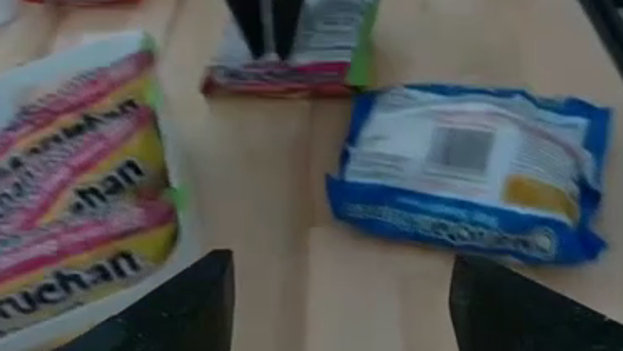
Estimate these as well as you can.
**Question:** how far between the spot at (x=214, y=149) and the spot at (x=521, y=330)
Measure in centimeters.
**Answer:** About 31.7 centimeters.

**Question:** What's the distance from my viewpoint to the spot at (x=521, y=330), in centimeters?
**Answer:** The spot at (x=521, y=330) sits about 7.9 centimeters away.

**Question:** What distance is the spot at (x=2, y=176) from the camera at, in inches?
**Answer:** The camera is 9.5 inches from the spot at (x=2, y=176).

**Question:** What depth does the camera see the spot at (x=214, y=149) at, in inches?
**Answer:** Roughly 14.9 inches from the viewpoint.

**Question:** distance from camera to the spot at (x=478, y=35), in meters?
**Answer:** Somewhere near 0.404 meters.

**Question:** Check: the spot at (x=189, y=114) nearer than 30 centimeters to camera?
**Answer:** no

